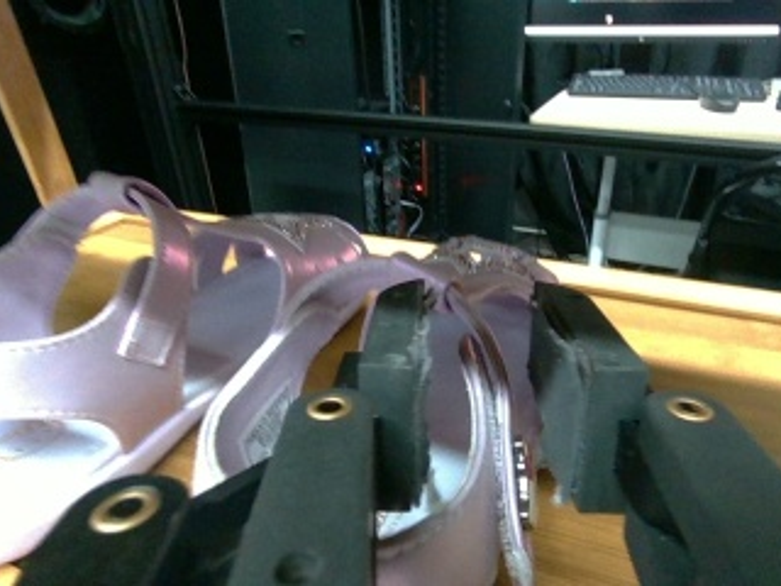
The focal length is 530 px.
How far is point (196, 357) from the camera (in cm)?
18.4
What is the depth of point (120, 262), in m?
0.284
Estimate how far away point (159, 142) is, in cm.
128.1
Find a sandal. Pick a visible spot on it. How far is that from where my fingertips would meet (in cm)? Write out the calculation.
Where the fingertips would meet: at (475, 323), depth ≈ 11.2 cm
Sandal: at (79, 399), depth ≈ 12.4 cm
Forward = object depth - fingertip depth = 12.4 - 11.2 = 1.2 cm
Right of the fingertips ≈ -9.2 cm
Down from the fingertips ≈ 1.9 cm
Total distance = √(forward² + right² + down²) = √(1.2² + (-9.2)² + 1.9²) = 9.5 cm
